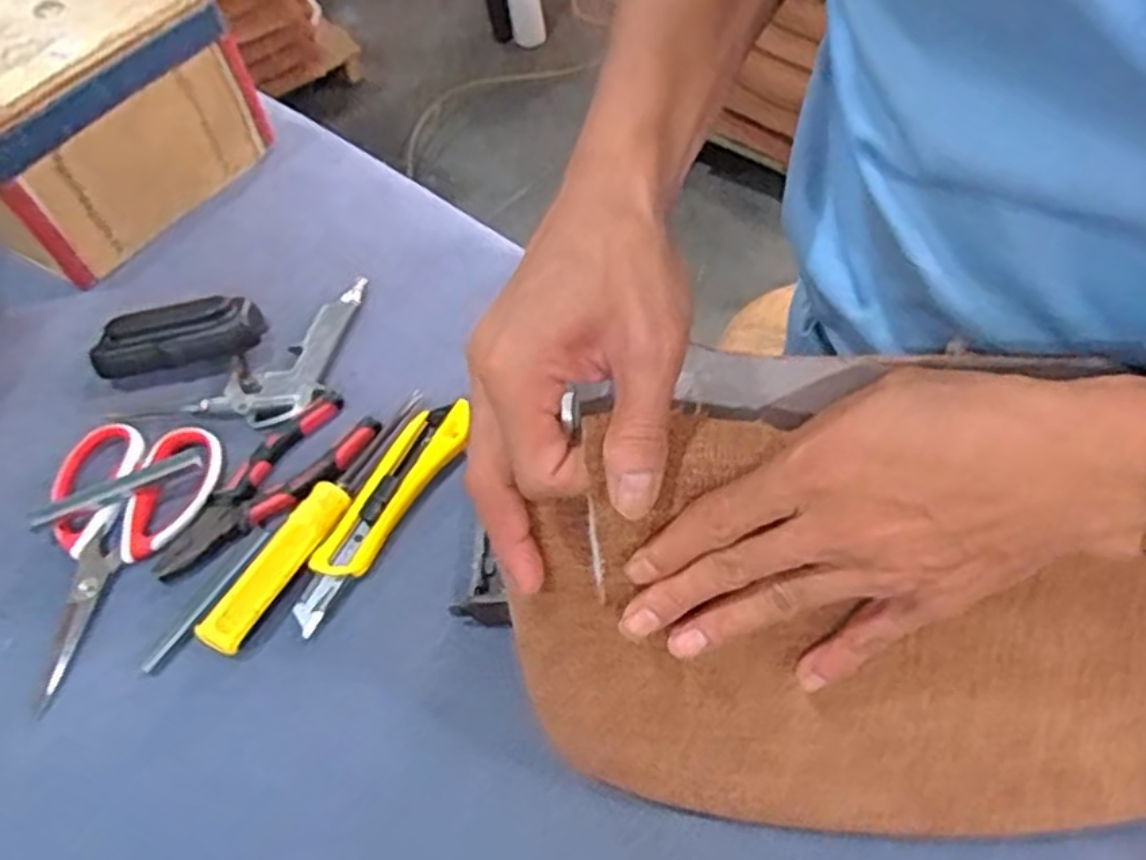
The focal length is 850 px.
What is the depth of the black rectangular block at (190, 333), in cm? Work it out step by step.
Opposite edges: (89, 353), (266, 320)
Physical span across the line of sight ≈ 12.5 cm
Apparent span = sqrt((266 - 89)^2 + (353 - 320)^2) = 180 px
Distance = focal length * physical span / apparent span = 850 * 12.5 / 180 = 59.0 cm
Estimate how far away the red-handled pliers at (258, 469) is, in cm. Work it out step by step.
Opposite edges: (159, 581), (370, 418)
Physical span across the line of sight ≈ 16.9 cm
Apparent span = sqrt((370 - 159)^2 + (581 - 418)^2) = 267 px
Distance = focal length * physical span / apparent span = 850 * 16.9 / 267 = 53.8 cm
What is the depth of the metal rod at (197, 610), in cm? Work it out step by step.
Opposite edges: (264, 528), (144, 675)
Physical span across the line of sight ≈ 11.2 cm
Apparent span = sqrt((264 - 144)^2 + (675 - 528)^2) = 190 px
Distance = focal length * physical span / apparent span = 850 * 11.2 / 190 = 50.1 cm
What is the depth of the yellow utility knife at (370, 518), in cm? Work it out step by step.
Opposite edges: (466, 400), (293, 616)
Physical span across the line of sight ≈ 17.1 cm
Apparent span = sqrt((466 - 293)^2 + (616 - 400)^2) = 277 px
Distance = focal length * physical span / apparent span = 850 * 17.1 / 277 = 52.5 cm
